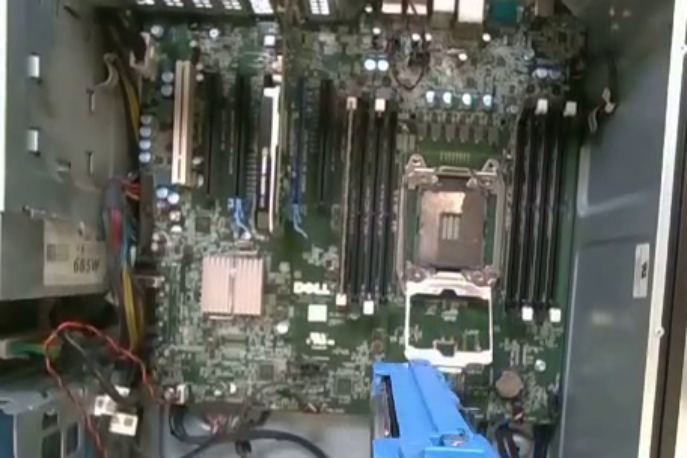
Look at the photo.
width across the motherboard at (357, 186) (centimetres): 31.5
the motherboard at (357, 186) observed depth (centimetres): 43.3
